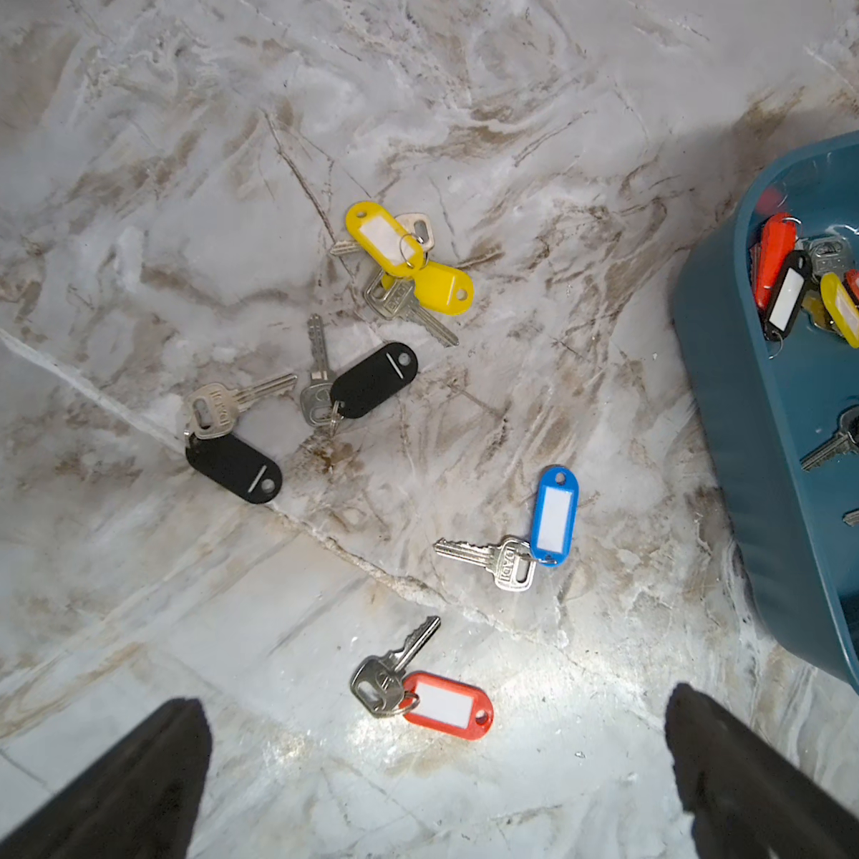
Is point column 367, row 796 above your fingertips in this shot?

no

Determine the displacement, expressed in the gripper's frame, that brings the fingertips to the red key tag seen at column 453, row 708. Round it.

right 1 centimetre / down 13 centimetres / forward 10 centimetres

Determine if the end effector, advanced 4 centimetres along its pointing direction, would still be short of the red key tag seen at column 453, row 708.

yes

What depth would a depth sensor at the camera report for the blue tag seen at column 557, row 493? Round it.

around 25 centimetres

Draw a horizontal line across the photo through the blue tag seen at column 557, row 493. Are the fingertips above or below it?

below

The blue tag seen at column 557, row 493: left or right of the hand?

right

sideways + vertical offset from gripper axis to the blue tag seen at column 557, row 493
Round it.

right 6 centimetres / down 5 centimetres

